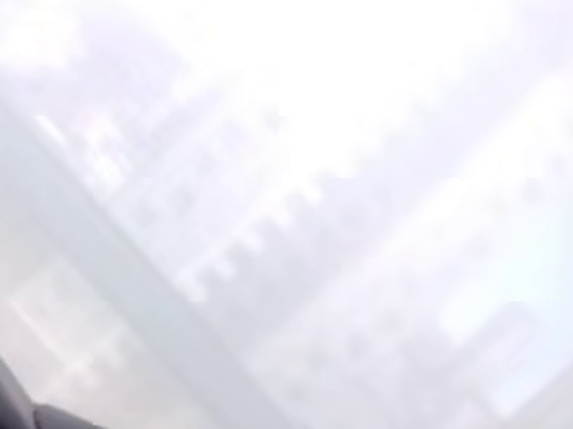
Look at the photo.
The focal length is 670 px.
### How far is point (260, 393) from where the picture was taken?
77.9cm

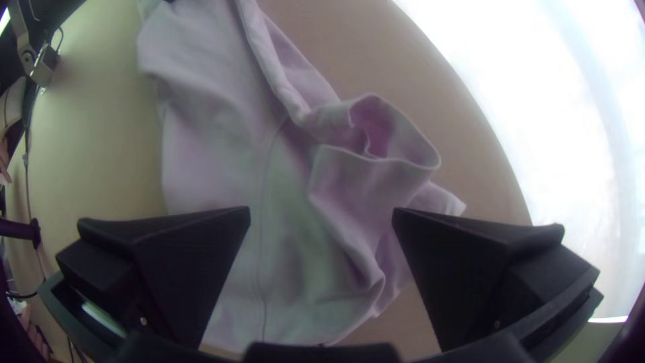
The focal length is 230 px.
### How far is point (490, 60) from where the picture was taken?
32.8cm

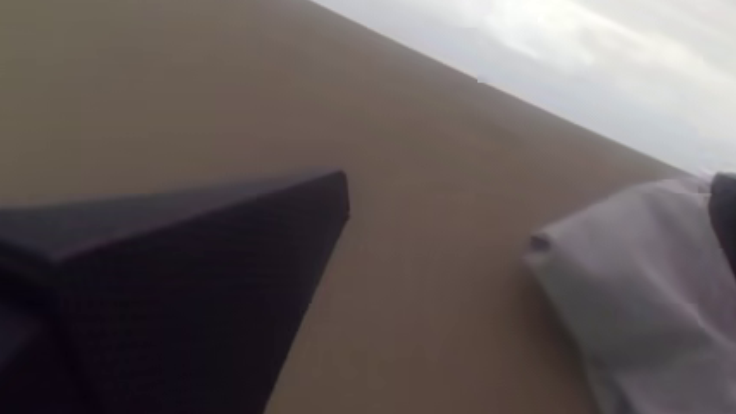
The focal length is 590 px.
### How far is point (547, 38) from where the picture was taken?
66.9cm

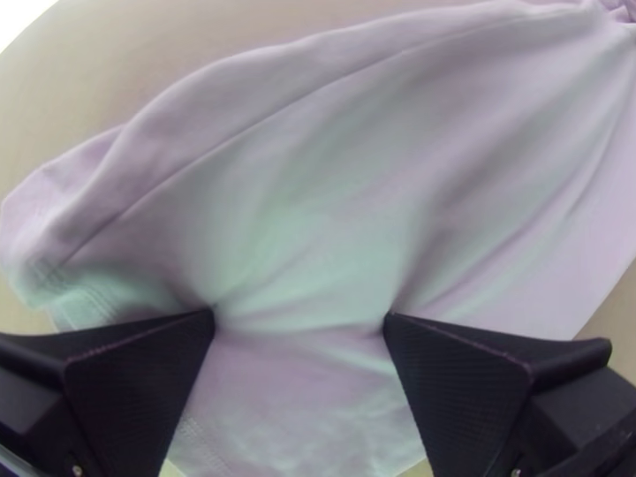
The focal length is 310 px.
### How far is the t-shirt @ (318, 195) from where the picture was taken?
10.2cm

